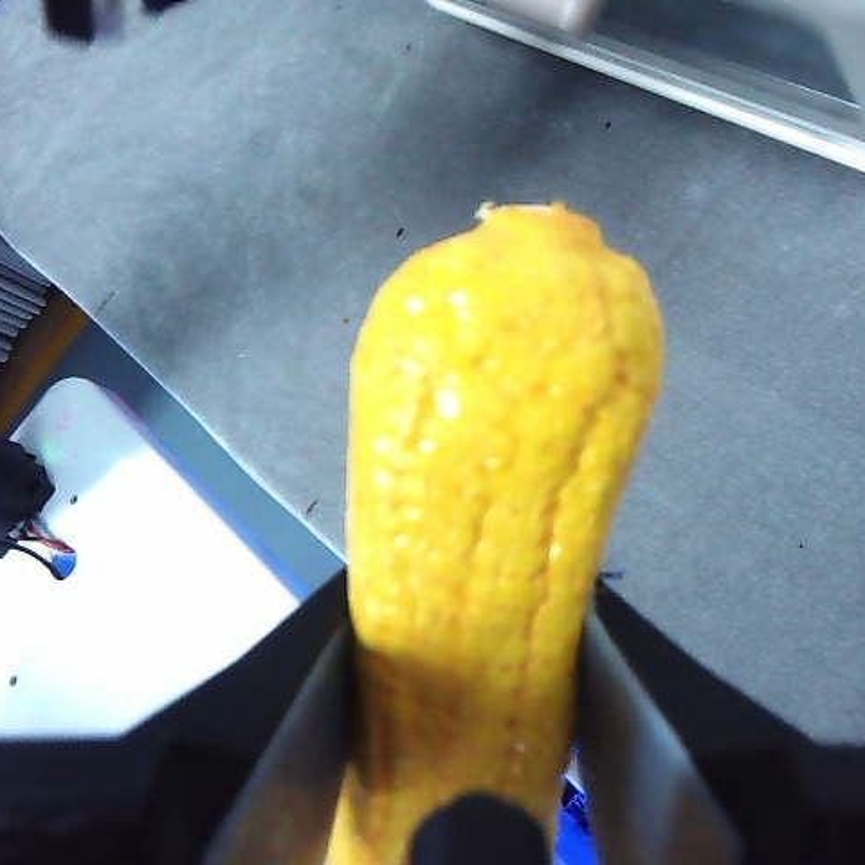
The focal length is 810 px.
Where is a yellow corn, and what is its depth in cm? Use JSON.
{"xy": [498, 471], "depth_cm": 9.1}
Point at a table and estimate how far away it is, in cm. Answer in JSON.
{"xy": [775, 359], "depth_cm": 35.1}
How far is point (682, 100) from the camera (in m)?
0.382
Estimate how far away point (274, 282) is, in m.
0.480
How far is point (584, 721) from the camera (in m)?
0.111
